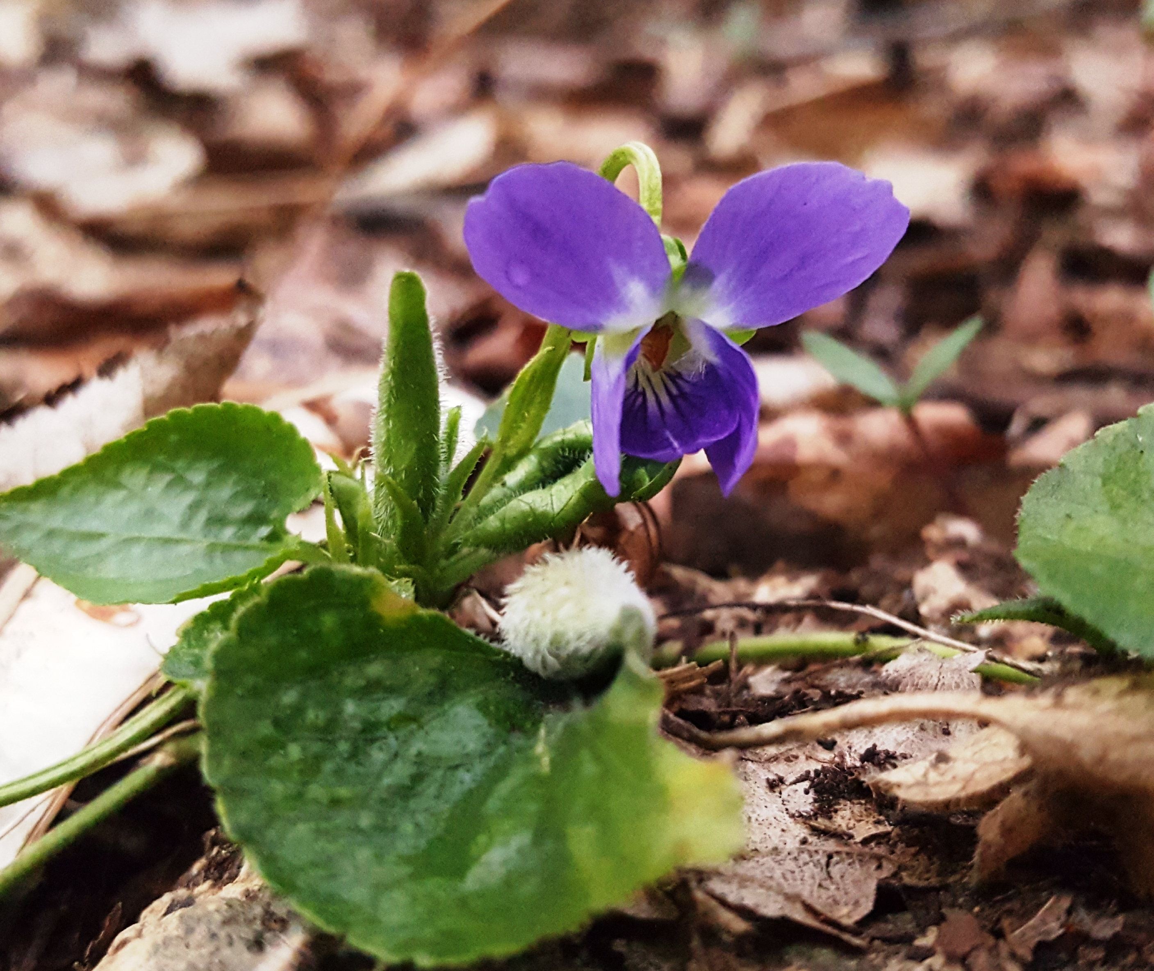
is the upper purple petal at pixel (x=793, y=242) closer than 4.9 cm to the camera
Reply YES or NO. NO.
Tell me how far it is between the small stick at pixel (x=867, y=613) and the spot at pixel (x=665, y=792). I need it in cm. Around 3.0 cm.
Depth of the spot at pixel (x=1129, y=598) from the viewer, in cm? Around 6.5 cm.
So how far is the upper purple petal at pixel (x=793, y=242) from the purple violet flower at pixel (x=666, y=314), in cm? Around 0.8 cm.
